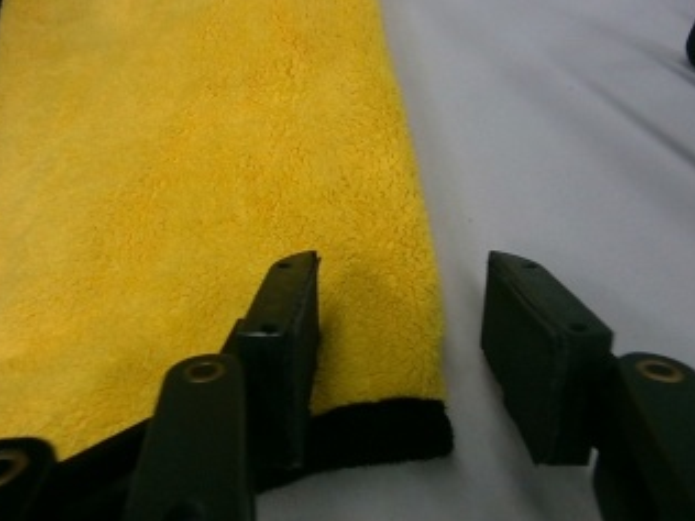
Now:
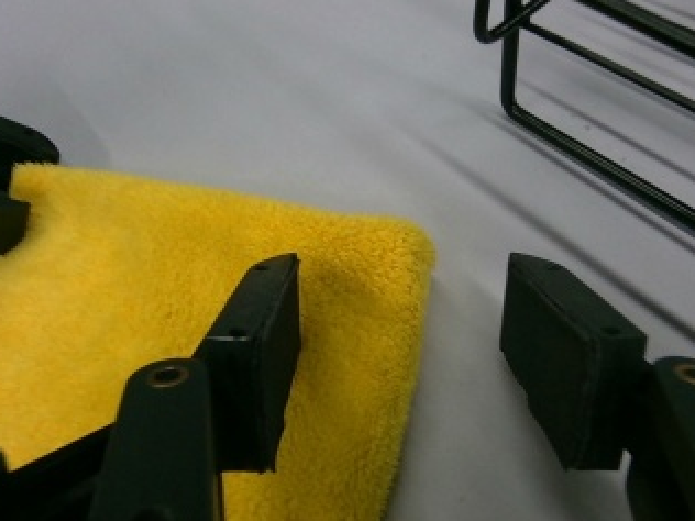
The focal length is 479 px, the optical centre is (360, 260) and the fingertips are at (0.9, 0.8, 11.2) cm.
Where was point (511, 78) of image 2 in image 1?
out of view
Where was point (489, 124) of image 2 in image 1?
[663, 69]
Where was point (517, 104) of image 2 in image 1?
out of view
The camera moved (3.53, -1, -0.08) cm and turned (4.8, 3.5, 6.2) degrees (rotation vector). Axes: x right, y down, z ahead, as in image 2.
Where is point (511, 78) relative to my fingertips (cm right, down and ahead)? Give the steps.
Match in image 1: out of view, so can't triangulate
Estimated depth ≈ 13.7 cm
Right of the camera = (x - centre x) × depth / focal length = (511 - 360) × 13.7 / 479 = 4.3 cm
Down from the camera = (y - centre y) × depth / focal length = (78 - 260) × 13.7 / 479 = -5.2 cm
From the fingertips = (right, down, depth) - fingertips = (4.3, -5.2, 13.7) - (0.9, 0.8, 11.2) = (3.4, -6.0, 2.5) cm
Between the fingers? no
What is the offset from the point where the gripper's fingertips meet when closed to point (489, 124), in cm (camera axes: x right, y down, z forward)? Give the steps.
Match in image 1: (663, 69)
Lens distortion: small
Corrected for the turn = (663, 69) rotated by (-4.8, -3.5, -6.2) degrees = (597, 92)
Disparity in x = 597 - 489 = 108 px
Pixels from centre = 597 - 360 = 237 px
Depth = (focal length × move right - pixels from centre × move ahead) / disparity = (479 × 3.53 - 237 × (-0.08)) / 108 = (1690.87 - (-18.96)) / 108 = 1709.83 / 108 = 15.8 cm
Right of the camera = (x - centre x) × depth / focal length = (489 - 360) × 15.8 / 479 = 4.3 cm
Down from the camera = (y - centre y) × depth / focal length = (124 - 260) × 15.8 / 479 = -4.5 cm
From the fingertips = (right, down, depth) - fingertips = (4.3, -4.5, 15.8) - (0.9, 0.8, 11.2) = (3.4, -5.3, 4.6) cm
Between the fingers? no
